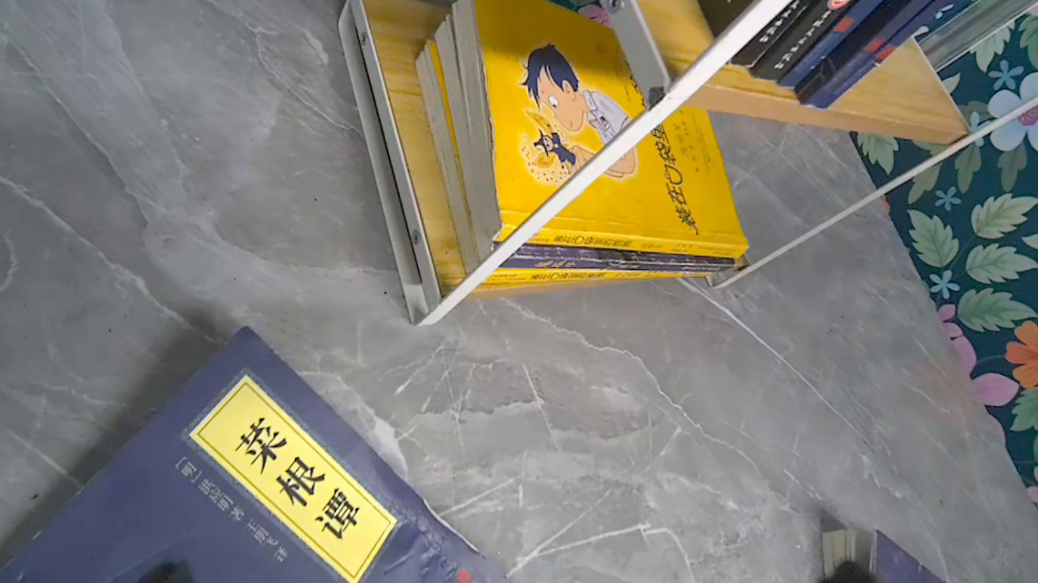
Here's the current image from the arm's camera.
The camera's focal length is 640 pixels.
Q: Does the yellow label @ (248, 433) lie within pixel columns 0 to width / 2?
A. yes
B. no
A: A
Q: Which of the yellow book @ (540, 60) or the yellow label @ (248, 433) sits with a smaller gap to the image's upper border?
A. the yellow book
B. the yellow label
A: A
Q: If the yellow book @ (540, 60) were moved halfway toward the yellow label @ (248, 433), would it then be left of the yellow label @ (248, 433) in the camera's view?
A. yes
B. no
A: B
